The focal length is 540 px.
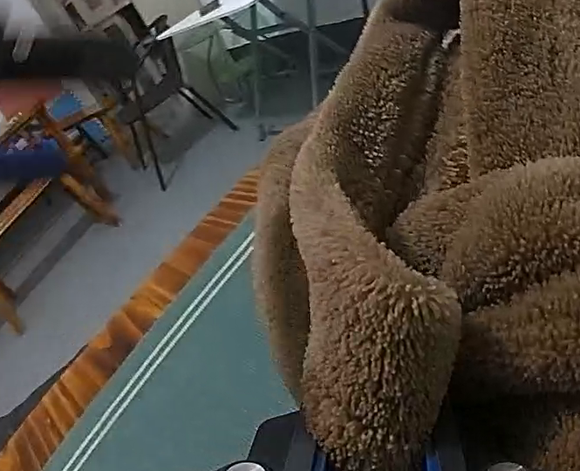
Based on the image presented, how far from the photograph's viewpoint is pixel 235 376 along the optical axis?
324 mm

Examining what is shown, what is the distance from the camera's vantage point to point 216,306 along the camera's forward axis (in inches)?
15.46

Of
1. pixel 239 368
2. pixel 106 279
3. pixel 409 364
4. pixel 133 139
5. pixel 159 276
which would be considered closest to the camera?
pixel 409 364

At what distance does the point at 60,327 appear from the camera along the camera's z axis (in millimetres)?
2188

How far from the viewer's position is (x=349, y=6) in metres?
2.25

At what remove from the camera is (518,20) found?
0.325 ft

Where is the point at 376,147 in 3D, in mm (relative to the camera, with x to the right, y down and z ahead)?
(18, -19, 113)

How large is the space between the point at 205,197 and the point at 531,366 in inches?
91.73

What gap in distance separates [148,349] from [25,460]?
0.15m

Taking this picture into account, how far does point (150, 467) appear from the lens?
0.30 metres

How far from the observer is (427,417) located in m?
0.08

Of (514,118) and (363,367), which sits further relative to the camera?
(514,118)

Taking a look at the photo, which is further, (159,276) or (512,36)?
(159,276)

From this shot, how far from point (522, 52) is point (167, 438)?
0.979 feet

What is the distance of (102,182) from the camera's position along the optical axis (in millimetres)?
3173

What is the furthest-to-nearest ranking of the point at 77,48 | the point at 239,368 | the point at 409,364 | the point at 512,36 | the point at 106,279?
the point at 106,279 → the point at 239,368 → the point at 77,48 → the point at 512,36 → the point at 409,364

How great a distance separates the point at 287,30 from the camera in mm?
2404

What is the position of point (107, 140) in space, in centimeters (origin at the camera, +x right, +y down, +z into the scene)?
(-124.2, -62.6, 345.7)

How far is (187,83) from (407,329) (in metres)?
3.00

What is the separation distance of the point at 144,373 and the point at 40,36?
0.29 meters

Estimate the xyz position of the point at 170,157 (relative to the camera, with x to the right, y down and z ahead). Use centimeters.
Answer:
(-68.9, -44.0, 301.1)

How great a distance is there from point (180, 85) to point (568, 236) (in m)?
2.93

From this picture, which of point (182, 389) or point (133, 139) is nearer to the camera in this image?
point (182, 389)
